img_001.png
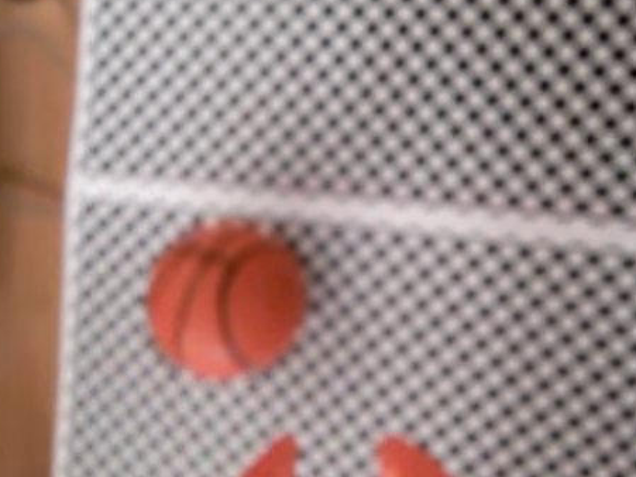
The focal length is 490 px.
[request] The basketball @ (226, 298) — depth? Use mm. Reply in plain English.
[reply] The photo places the basketball @ (226, 298) at a depth of 163 mm.
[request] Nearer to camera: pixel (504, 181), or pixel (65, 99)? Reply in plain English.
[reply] From the camera's viewpoint, the closer of pixel (504, 181) and pixel (65, 99) is pixel (504, 181).
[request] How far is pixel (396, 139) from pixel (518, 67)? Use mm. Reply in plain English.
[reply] Pixel (396, 139) and pixel (518, 67) sit about 56 mm from each other.
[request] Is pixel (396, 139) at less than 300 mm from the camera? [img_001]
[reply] Yes
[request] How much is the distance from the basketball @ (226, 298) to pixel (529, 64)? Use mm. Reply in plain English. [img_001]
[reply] Measured point to point, the basketball @ (226, 298) and pixel (529, 64) are 147 mm apart.
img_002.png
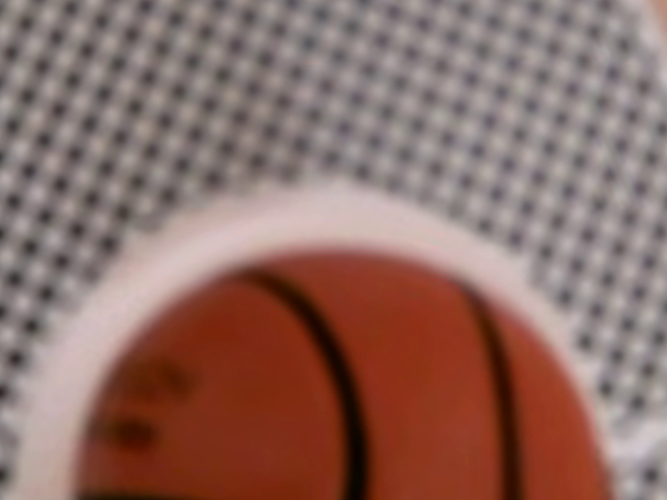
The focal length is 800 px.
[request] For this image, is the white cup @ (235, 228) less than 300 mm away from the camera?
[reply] Yes
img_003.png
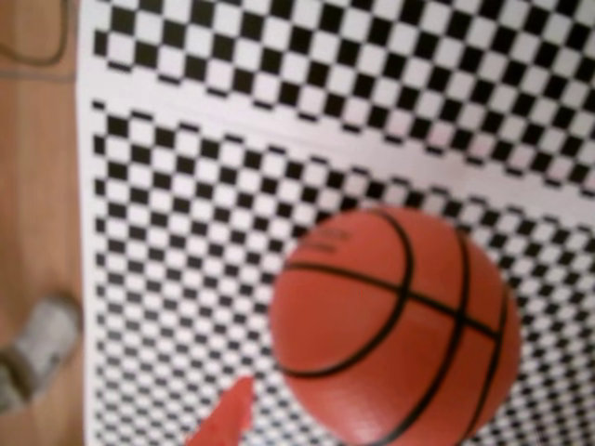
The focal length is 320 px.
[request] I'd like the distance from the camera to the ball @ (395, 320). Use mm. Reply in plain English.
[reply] The range from the camera to the ball @ (395, 320) is 59 mm.
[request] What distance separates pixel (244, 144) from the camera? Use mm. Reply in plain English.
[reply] From the look of it, pixel (244, 144) is 98 mm from the camera.
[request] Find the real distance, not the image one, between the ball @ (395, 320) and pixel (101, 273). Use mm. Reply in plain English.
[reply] A string stretched from the ball @ (395, 320) to pixel (101, 273) would measure 105 mm.
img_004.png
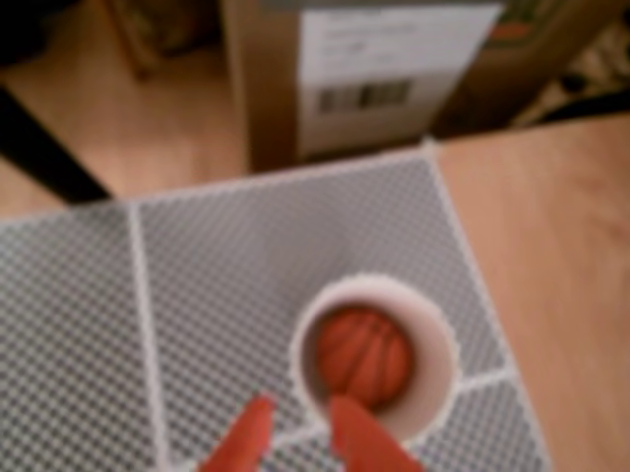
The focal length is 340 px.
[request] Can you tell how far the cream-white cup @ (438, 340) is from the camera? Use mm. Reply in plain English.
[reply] The distance between the lens and the cream-white cup @ (438, 340) is 197 mm.
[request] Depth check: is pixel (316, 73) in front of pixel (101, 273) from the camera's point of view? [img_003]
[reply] Yes
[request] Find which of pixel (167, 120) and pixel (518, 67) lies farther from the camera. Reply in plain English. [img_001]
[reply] Seen from the camera, of pixel (167, 120) and pixel (518, 67) the further one is pixel (167, 120).
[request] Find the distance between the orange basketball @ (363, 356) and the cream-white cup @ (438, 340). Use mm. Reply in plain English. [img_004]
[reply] The distance separating the orange basketball @ (363, 356) and the cream-white cup @ (438, 340) is roughly 45 mm.
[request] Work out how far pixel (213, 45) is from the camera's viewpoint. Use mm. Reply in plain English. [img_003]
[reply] In camera coordinates, pixel (213, 45) has a depth of 88 mm.
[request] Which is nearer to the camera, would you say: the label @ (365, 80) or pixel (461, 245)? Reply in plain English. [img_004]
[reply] Between the label @ (365, 80) and pixel (461, 245), the one closer to the camera is pixel (461, 245).
